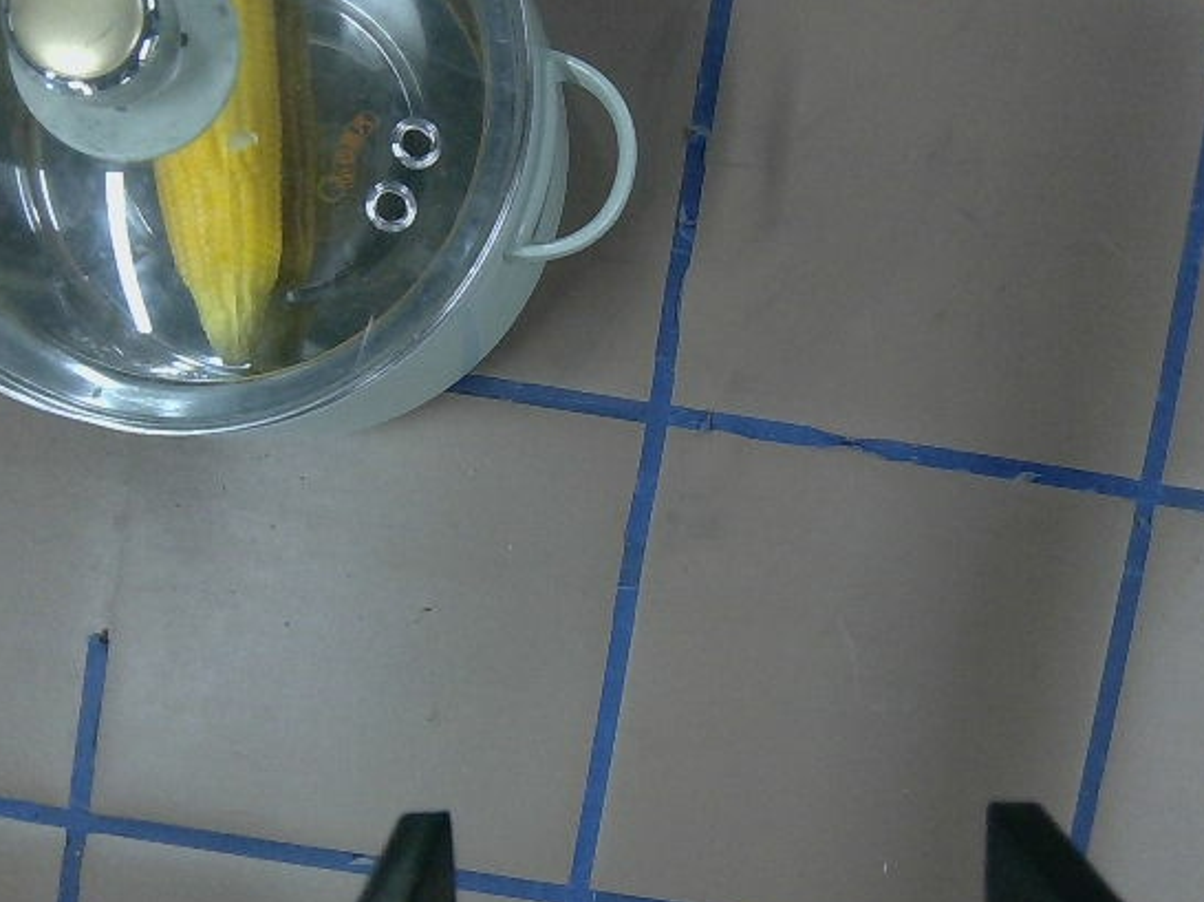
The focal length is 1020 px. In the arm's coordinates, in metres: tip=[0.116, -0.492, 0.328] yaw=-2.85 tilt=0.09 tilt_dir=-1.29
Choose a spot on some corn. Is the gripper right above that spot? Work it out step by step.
Corn: at (221, 186)
Where the gripper would land: (668, 590)
Offset right in the picture ~ -0.167 m
Offset up in the picture ~ 0.166 m
Picture right, in the arm's axes = (cos(yaw), sin(yaw)) = (cos(-2.85), sin(-2.85)) = (-0.958, -0.287)
Picture up, in the arm's axes = (-sin(yaw), cos(yaw)) = (0.287, -0.958)
Move = offset right * picture right + offset up * picture up = -0.167 * (-0.958, -0.287) + 0.166 * (0.287, -0.958) = (0.208, -0.111) m
New position = tip + move = (0.116, -0.492) + (0.208, -0.111) = (0.324, -0.603) m
Length of the move = sqrt(0.208**2 + (-0.111)**2) = 0.236 m
Lined up (within 0.02 m)? 0.236 >= 0.02, so no
